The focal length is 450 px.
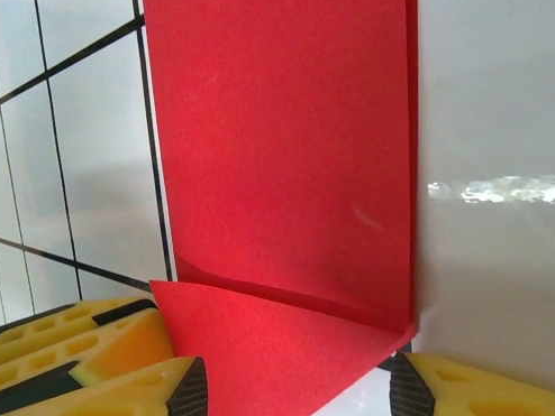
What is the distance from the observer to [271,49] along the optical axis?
0.366ft

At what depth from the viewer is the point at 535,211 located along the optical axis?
0.07 meters

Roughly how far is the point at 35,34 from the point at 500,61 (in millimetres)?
236

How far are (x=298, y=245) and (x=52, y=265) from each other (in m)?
0.21

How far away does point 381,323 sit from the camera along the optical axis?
0.10 m

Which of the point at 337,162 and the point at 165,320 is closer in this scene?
the point at 337,162

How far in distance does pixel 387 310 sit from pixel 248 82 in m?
0.07

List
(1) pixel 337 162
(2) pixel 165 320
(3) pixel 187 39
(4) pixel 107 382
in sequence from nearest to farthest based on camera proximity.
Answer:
(4) pixel 107 382 → (1) pixel 337 162 → (3) pixel 187 39 → (2) pixel 165 320

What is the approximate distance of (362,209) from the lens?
0.322ft

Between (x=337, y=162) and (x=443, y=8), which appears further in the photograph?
(x=337, y=162)

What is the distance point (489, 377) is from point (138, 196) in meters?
0.14

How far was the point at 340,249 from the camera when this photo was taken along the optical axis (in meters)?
0.10

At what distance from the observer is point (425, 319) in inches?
3.66

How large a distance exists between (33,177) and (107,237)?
103 mm

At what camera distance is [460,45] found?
0.08m

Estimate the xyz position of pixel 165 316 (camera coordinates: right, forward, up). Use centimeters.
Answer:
(-3.9, 15.7, -3.8)

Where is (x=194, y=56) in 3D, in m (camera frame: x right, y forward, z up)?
(-0.025, 0.135, 0.046)

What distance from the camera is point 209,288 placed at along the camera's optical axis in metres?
0.14

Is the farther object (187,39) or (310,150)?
(187,39)

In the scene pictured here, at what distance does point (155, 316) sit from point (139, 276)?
0.03 meters

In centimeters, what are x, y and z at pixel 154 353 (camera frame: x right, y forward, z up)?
(-4.2, 15.2, -5.0)

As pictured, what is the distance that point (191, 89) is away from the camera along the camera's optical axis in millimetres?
138

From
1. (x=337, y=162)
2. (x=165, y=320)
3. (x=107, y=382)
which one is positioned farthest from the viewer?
(x=165, y=320)
